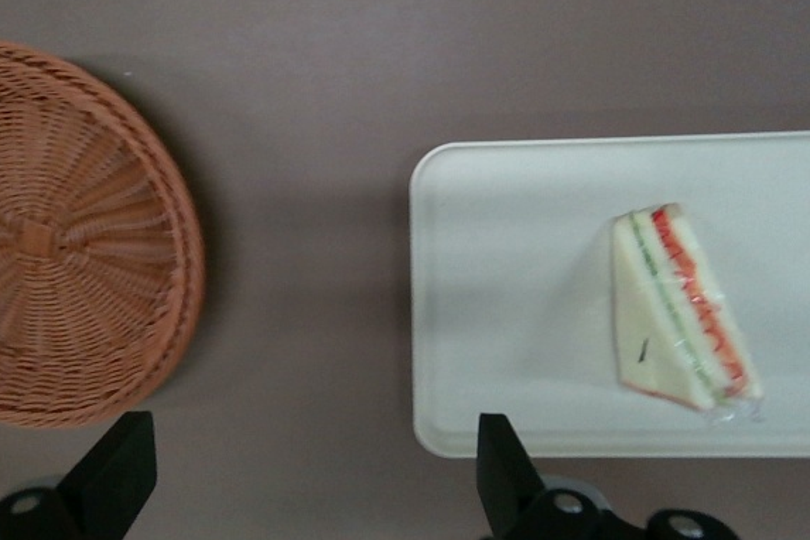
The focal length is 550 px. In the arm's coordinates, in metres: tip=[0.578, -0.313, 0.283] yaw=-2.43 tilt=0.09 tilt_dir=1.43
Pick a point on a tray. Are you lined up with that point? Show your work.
Tray: at (509, 215)
Going straight down, the gripper lands at: (368, 230)
Error right in the picture ≈ 0.108 m
Error up in the picture ≈ 0.012 m
Picture right, in the arm's axes = (cos(yaw), sin(yaw)) = (cos(-2.43), sin(-2.43)) = (-0.757, -0.653)
Picture up, in the arm's axes = (-sin(yaw), cos(yaw)) = (0.653, -0.757)
Move = error right * picture right + error up * picture up = 0.108 * (-0.757, -0.653) + 0.012 * (0.653, -0.757) = (-0.074, -0.080) m
Goal = tip + move = (0.578, -0.313) + (-0.074, -0.080) = (0.504, -0.393) m
Length of the move = sqrt((-0.074)^2 + (-0.080)^2) = 0.109 m
Lined up (within 0.02 m)? 0.109 >= 0.02, so no
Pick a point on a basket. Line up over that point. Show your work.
Basket: at (54, 246)
Going straight down, the gripper lands at: (368, 230)
Error right in the picture ≈ -0.251 m
Error up in the picture ≈ -0.011 m
Picture right, in the arm's axes = (cos(yaw), sin(yaw)) = (cos(-2.43), sin(-2.43)) = (-0.757, -0.653)
Picture up, in the arm's axes = (-sin(yaw), cos(yaw)) = (0.653, -0.757)
Move = error right * picture right + error up * picture up = -0.251 * (-0.757, -0.653) + (-0.011) * (0.653, -0.757) = (0.183, 0.172) m
Goal = tip + move = (0.578, -0.313) + (0.183, 0.172) = (0.761, -0.141) m
Length of the move = sqrt(0.183^2 + 0.172^2) = 0.251 m
Lined up before moving (within 0.02 m)? 0.251 >= 0.02, so no
